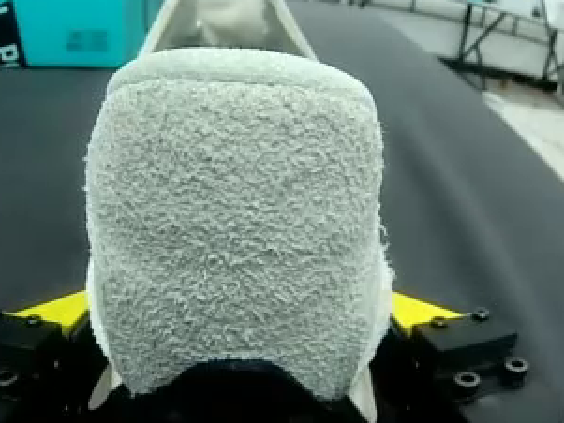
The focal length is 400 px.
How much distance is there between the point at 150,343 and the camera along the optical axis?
0.064 meters

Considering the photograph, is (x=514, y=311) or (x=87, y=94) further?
(x=87, y=94)

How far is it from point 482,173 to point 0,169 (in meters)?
0.336

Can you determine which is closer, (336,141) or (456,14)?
(336,141)

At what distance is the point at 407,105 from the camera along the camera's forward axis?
36.2cm

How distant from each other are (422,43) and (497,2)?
2.584ft

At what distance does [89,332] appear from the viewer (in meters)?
0.079

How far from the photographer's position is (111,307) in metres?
0.064

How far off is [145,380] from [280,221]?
0.130 ft

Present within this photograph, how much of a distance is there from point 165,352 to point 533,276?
0.666 ft

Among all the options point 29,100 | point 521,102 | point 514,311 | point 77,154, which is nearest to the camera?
point 514,311

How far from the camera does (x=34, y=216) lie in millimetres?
179

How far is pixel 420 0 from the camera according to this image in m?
2.819

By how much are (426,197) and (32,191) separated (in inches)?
9.34

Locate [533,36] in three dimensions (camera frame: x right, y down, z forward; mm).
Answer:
(2480, -1528, 2977)

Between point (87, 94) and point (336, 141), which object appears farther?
point (87, 94)

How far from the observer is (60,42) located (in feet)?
1.075

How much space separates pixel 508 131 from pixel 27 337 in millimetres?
411

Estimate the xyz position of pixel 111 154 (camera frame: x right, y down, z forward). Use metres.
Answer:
(-0.027, -0.009, 0.059)

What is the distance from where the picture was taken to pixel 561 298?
175mm

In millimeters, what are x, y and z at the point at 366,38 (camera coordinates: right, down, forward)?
(141, -272, 581)

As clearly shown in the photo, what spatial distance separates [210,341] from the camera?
6.4cm

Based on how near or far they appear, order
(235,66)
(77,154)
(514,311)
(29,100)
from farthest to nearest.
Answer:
(29,100), (77,154), (514,311), (235,66)
